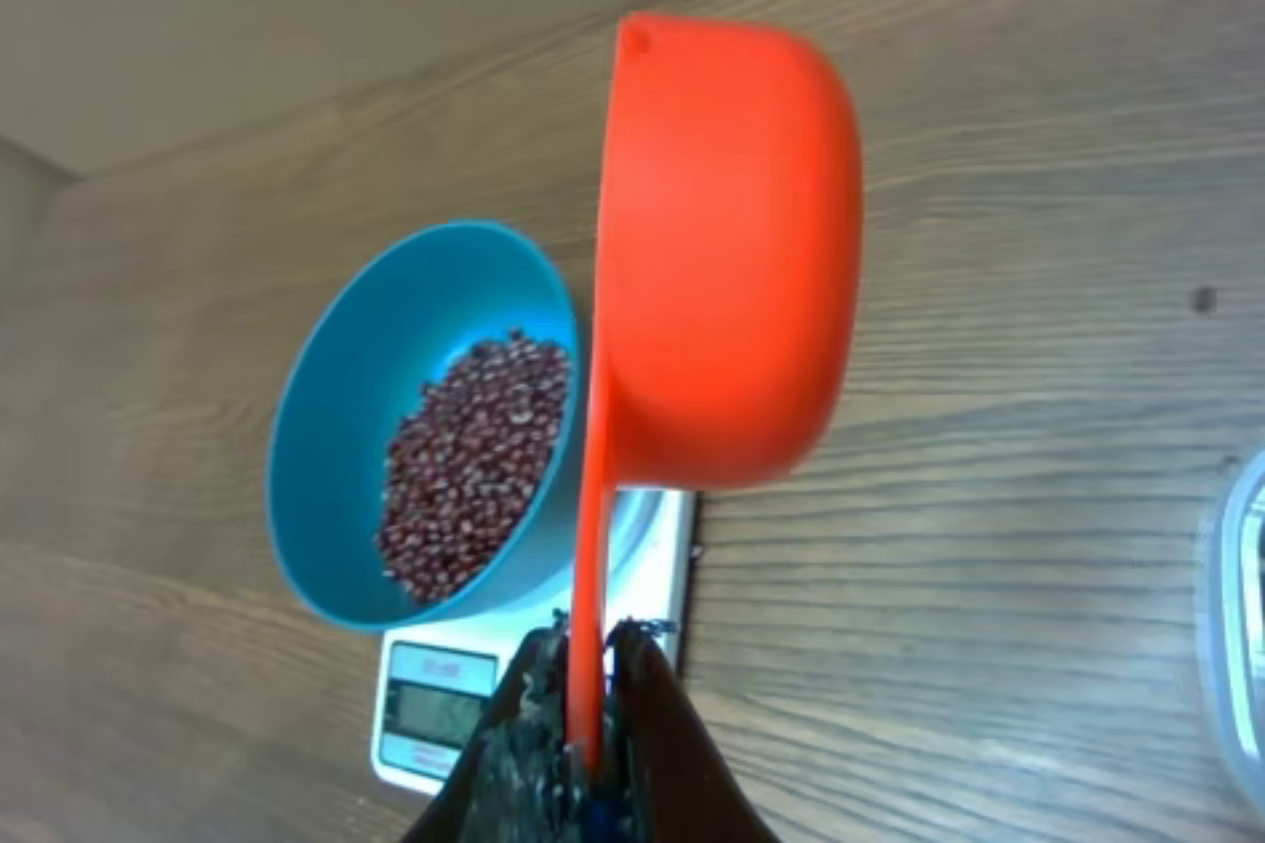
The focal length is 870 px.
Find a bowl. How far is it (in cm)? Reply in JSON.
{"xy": [463, 284], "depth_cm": 40.0}
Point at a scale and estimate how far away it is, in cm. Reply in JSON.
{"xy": [444, 657], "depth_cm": 39.6}
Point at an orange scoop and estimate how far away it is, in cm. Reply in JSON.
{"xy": [729, 228], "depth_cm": 9.3}
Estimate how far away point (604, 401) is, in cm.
9.3
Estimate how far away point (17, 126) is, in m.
0.846
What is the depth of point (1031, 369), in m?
0.322
